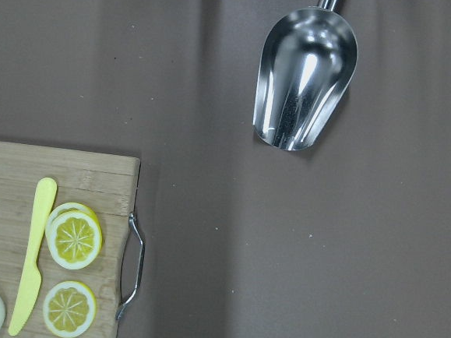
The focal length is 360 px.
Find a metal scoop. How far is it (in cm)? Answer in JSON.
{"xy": [309, 57], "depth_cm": 38.3}
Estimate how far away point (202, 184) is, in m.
0.407
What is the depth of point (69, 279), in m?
0.390
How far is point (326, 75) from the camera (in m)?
0.378
